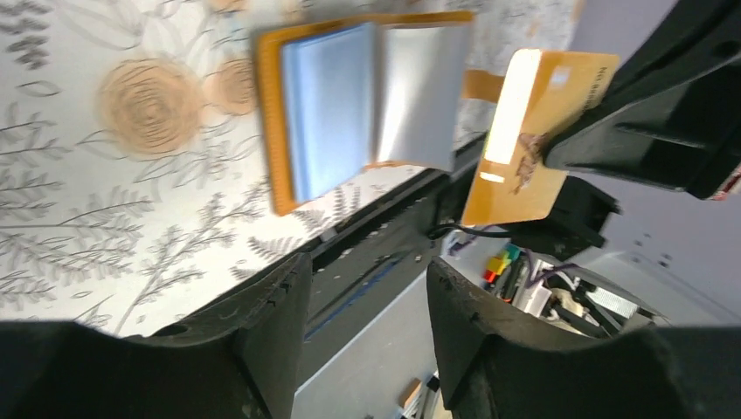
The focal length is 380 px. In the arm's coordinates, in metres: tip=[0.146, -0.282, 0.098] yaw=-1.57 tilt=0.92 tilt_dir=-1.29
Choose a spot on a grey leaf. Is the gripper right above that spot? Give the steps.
Grey leaf: pixel (39, 89)
Going straight down, the gripper lands at: (231, 183)
Gap right in the picture ≈ -0.056 m
Gap up in the picture ≈ 0.065 m
Picture right, in the arm's axes = (cos(yaw), sin(yaw)) = (cos(-1.57), sin(-1.57)) = (0.001, -1.000)
Picture up, in the arm's axes = (-sin(yaw), cos(yaw)) = (1.000, 0.001)
Move = gap right × picture right + gap up × picture up = -0.056 × (0.001, -1.000) + 0.065 × (1.000, 0.001) = (0.065, 0.056) m
New position = tip + move = (0.146, -0.282) + (0.065, 0.056) = (0.211, -0.226) m
Distance to move = √(0.065² + 0.056²) = 0.086 m
Lined up (within 0.02 m)? 0.086 ≥ 0.02, so no
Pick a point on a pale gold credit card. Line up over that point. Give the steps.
Pale gold credit card: pixel (557, 80)
Going straight down, the gripper lands at: (231, 183)
Gap right in the picture ≈ 0.089 m
Gap up in the picture ≈ 0.056 m
Picture right, in the arm's axes = (cos(yaw), sin(yaw)) = (cos(-1.57), sin(-1.57)) = (0.001, -1.000)
Picture up, in the arm's axes = (-sin(yaw), cos(yaw)) = (1.000, 0.001)
Move = gap right × picture right + gap up × picture up = 0.089 × (0.001, -1.000) + 0.056 × (1.000, 0.001) = (0.056, -0.089) m
New position = tip + move = (0.146, -0.282) + (0.056, -0.089) = (0.202, -0.371) m
Distance to move = √(0.056² + (-0.089)²) = 0.105 m
Lined up before moving (within 0.02 m)? 0.105 ≥ 0.02, so no
